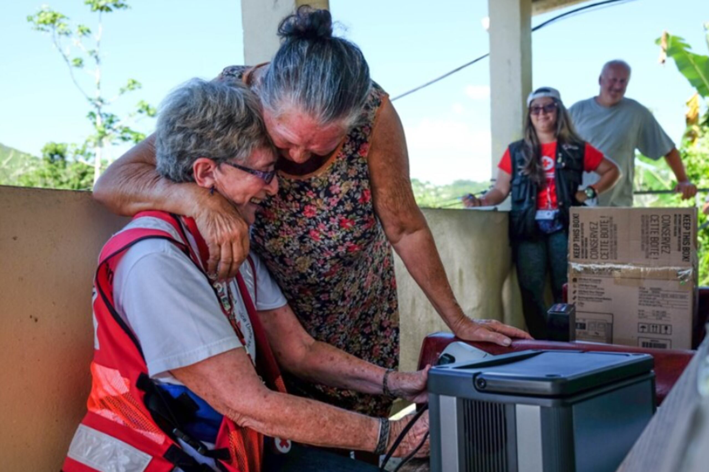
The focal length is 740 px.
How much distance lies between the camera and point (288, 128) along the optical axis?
162 cm

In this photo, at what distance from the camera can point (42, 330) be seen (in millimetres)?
1655

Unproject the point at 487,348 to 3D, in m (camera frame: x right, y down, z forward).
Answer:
(0.34, 0.29, 1.88)

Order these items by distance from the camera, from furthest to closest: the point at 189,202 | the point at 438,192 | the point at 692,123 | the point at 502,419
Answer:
the point at 438,192
the point at 692,123
the point at 189,202
the point at 502,419

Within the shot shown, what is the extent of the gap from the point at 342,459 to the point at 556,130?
10.8 ft

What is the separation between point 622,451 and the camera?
119 cm

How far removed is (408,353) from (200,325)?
8.54 feet

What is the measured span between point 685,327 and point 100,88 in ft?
61.3

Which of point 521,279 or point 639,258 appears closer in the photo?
point 639,258

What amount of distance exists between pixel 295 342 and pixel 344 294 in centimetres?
20

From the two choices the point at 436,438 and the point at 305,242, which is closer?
the point at 436,438

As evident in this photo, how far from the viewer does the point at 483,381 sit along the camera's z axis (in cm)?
111

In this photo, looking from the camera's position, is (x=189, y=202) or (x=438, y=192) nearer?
(x=189, y=202)

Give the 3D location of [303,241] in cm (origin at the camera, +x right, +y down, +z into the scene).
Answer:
(-13, 1, 194)

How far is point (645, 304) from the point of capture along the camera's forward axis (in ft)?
7.03

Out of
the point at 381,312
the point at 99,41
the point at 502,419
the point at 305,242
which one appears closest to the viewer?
the point at 502,419

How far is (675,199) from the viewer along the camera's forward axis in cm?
1140

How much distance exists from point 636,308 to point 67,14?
19.7m

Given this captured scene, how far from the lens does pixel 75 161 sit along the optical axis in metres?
18.3

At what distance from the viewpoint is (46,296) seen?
5.47 ft

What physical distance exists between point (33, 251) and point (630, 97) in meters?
4.71

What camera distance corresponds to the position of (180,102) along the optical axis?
1.57m

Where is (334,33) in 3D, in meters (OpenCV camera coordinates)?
(-0.05, -0.46, 1.68)
